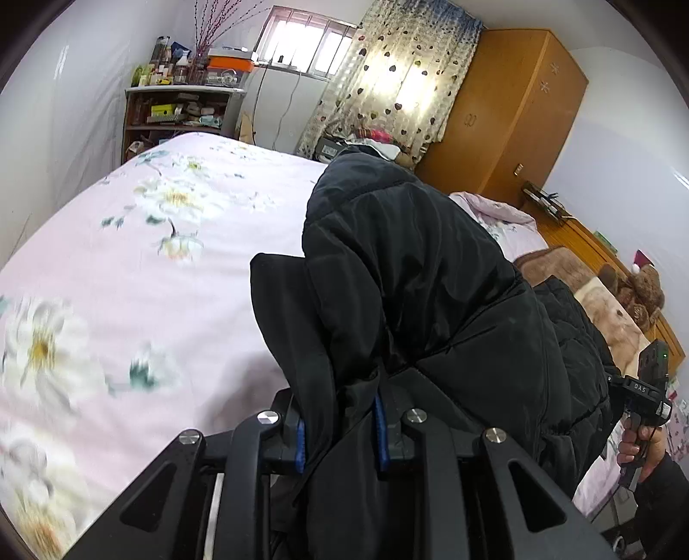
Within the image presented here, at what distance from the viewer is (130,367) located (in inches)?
7.89

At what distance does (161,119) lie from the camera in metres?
1.015

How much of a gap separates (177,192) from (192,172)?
136 mm

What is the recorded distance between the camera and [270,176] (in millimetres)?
717

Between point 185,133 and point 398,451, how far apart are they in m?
1.732

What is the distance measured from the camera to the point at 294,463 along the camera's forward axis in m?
0.064

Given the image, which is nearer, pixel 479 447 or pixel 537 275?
pixel 479 447

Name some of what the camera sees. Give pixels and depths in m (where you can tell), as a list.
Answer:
- brown blanket [573, 276]
- cluttered shelf [181, 112]: 1.089 m
- pink flowered bed [129, 276]: 0.267 m
- curtain [388, 73]: 1.374 m
- wooden wardrobe [508, 99]: 1.024 m
- teddy bear [642, 289]

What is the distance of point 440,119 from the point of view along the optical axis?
1573 millimetres

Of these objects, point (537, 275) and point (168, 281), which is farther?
point (537, 275)

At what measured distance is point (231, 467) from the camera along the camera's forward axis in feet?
0.175

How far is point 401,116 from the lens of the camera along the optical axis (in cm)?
163.3

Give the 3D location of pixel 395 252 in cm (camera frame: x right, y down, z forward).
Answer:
(2.4, -1.9, 11.1)

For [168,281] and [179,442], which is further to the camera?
[168,281]

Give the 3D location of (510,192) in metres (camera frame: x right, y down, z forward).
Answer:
(1.094, -0.665, 1.362)

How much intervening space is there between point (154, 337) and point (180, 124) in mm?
1547

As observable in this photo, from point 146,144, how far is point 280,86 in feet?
3.213

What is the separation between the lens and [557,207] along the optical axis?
44.94 inches
